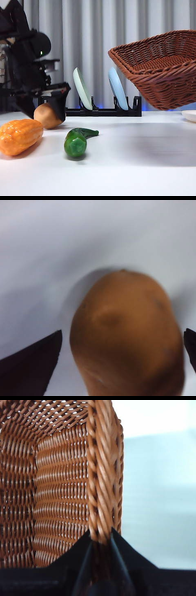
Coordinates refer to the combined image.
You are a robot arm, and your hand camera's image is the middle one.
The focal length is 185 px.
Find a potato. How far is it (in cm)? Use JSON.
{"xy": [127, 335], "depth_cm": 11.1}
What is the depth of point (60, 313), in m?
0.161
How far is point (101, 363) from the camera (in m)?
0.113
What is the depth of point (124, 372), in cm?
10.8
